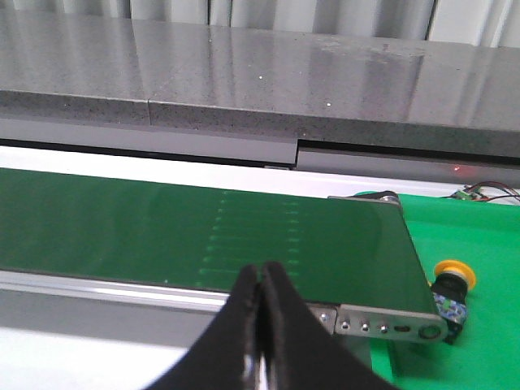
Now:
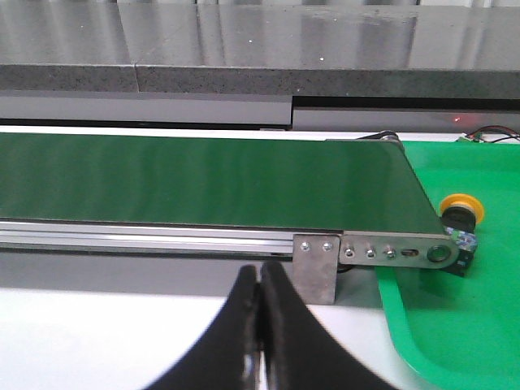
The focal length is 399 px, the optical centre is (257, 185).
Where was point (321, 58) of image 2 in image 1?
[328, 104]
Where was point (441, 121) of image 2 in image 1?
[441, 171]
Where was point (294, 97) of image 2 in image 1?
[300, 140]
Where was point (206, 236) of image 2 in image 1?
[210, 299]
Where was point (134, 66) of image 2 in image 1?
[147, 101]
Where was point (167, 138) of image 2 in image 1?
[176, 185]
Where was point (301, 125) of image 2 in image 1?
[305, 165]
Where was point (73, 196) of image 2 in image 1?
[85, 248]
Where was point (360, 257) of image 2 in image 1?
[355, 330]
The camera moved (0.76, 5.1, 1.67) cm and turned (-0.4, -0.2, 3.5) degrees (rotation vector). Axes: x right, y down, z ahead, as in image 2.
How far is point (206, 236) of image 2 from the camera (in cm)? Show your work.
In image 1: (210, 299)
Lens distortion: small
Without the rotation = (210, 299) rotated by (0.4, 0.2, -3.5) degrees = (218, 299)
Parallax in y = 299 - 236 = 63 px
Pixels from centre = 299 - 185 = 114 px
Depth = (focal length * move down - pixels from centre * move ahead) / parallax = (399 * 5.1 - 114 * 1.67) / 63 = (2034.9 - 190.38) / 63 = 1844.52 / 63 = 29.3 cm
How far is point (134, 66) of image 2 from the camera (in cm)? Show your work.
In image 1: (147, 101)
Lens distortion: small
Without the rotation = (147, 101) rotated by (0.4, 0.2, -3.5) degrees = (143, 105)
Parallax in y = 105 - 66 = 39 px
Pixels from centre = 105 - 185 = -80 px
Depth = (focal length * move down - pixels from centre * move ahead) / parallax = (399 * 5.1 - (-80) * 1.67) / 39 = (2034.9 - (-133.6)) / 39 = 2168.5 / 39 = 55.6 cm
